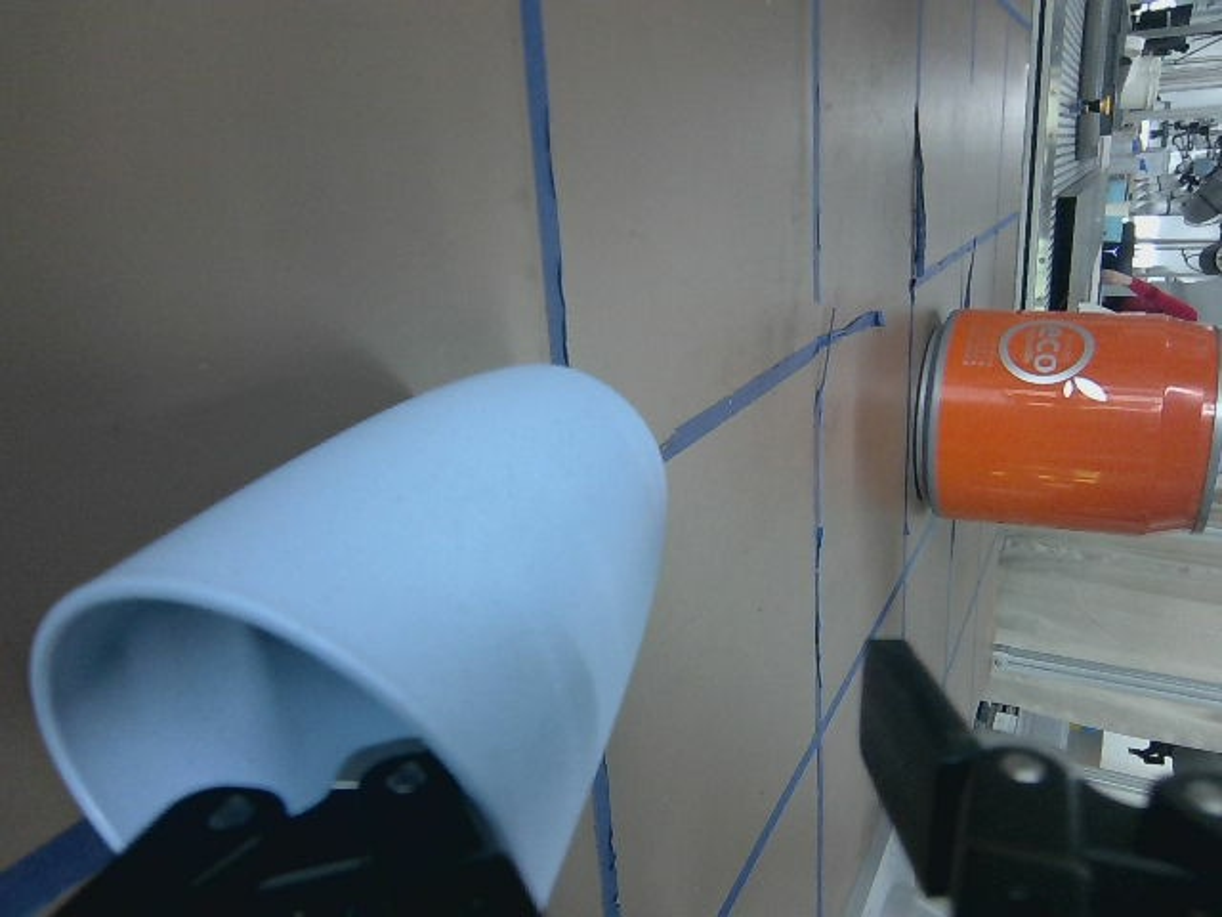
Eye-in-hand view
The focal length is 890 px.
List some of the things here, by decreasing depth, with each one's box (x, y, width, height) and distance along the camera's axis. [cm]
- orange soda can: [915, 309, 307, 224], 65.7 cm
- light blue plastic cup: [32, 367, 634, 539], 12.9 cm

